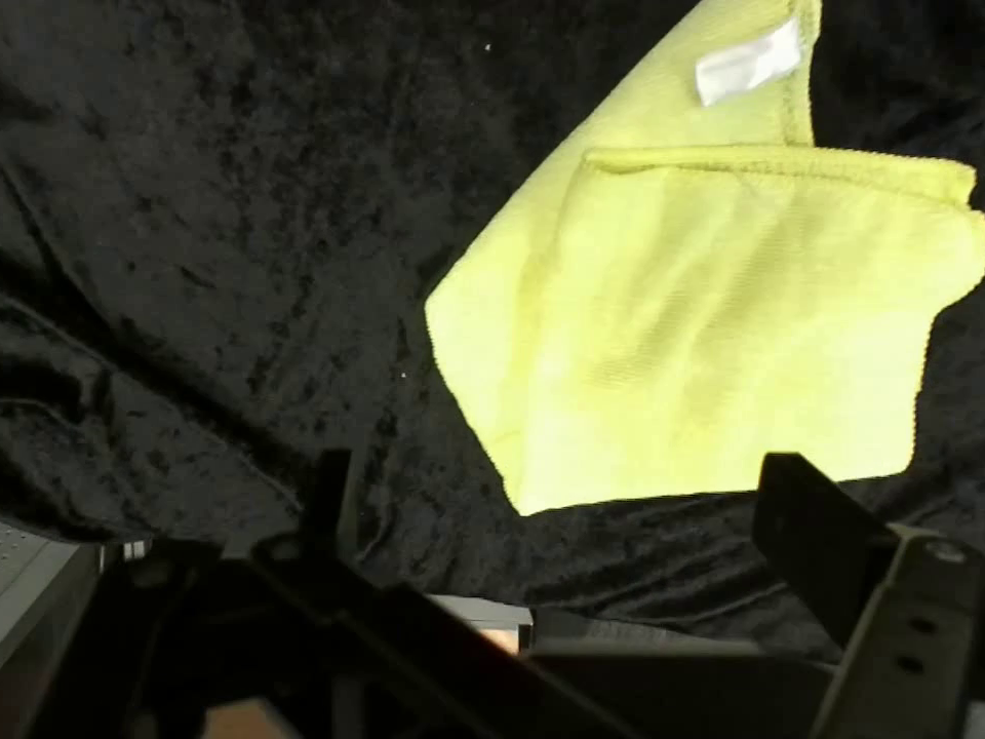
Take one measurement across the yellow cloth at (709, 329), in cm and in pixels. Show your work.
True size ≈ 19.5 cm
Opposite edges: (531, 514), (879, 154)
Size in pixels = √((879 − 531)² + (514 − 154)²) = 501 px
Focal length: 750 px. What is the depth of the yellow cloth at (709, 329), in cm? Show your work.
Depth = focal length × true size / size in pixels = 750 × 19.5 / 501 = 29.2 cm
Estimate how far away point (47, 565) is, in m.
1.156
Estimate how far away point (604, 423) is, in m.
0.314
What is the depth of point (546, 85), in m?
0.284
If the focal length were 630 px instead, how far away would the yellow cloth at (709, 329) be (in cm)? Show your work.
Depth = focal length × true size / size in pixels = 630 × 19.5 / 501 = 24.5 cm
